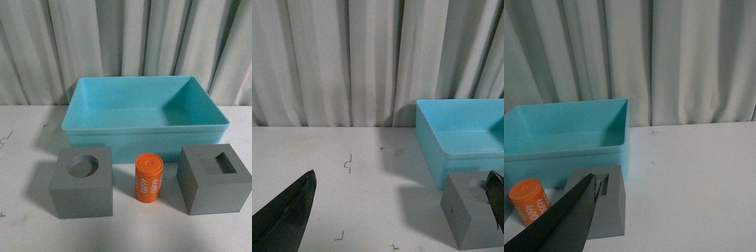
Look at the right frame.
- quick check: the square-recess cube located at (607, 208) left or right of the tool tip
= left
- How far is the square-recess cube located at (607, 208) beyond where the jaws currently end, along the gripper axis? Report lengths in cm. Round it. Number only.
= 13
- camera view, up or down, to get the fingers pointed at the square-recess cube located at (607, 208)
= down
